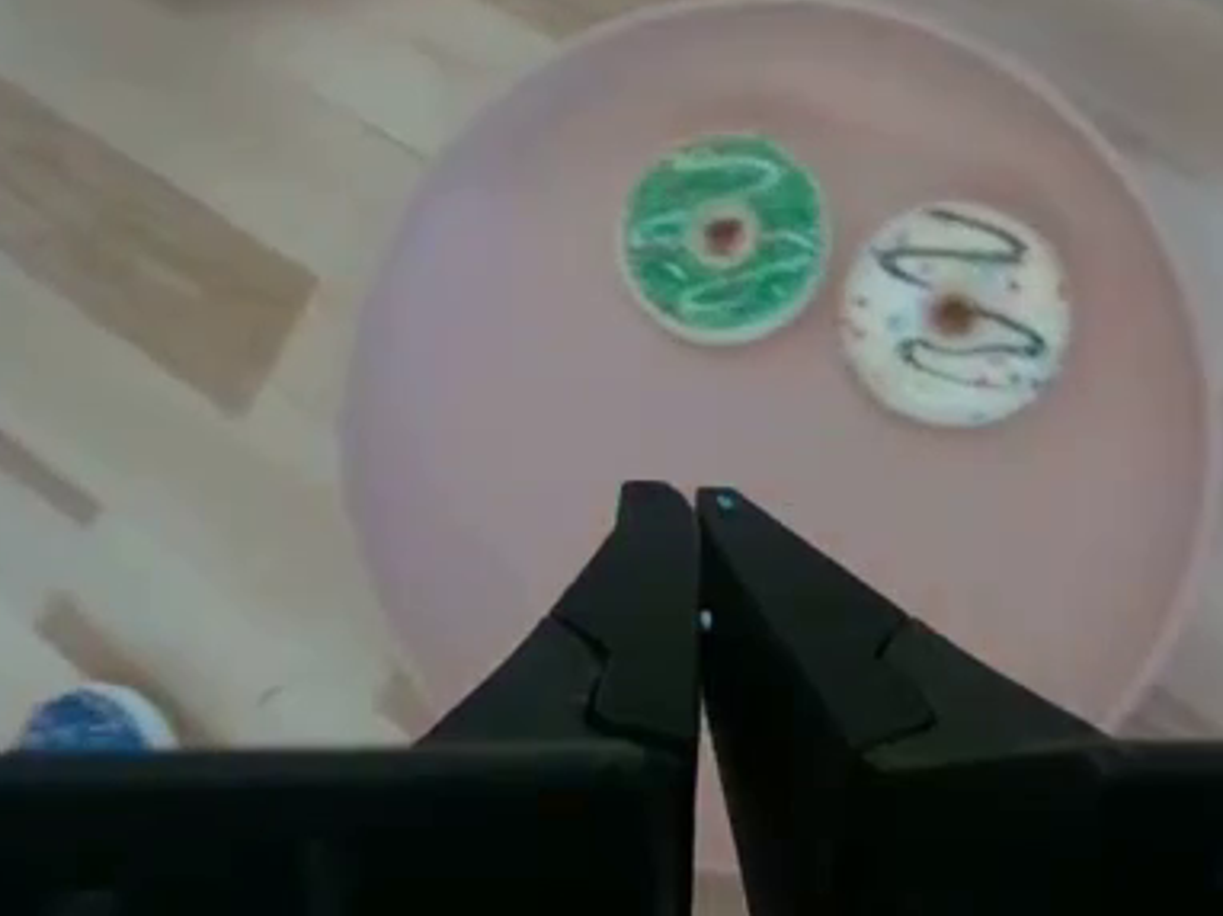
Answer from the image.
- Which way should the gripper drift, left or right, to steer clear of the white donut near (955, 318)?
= left
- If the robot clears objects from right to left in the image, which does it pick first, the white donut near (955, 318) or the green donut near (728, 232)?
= the white donut
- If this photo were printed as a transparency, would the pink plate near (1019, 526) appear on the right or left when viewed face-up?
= right
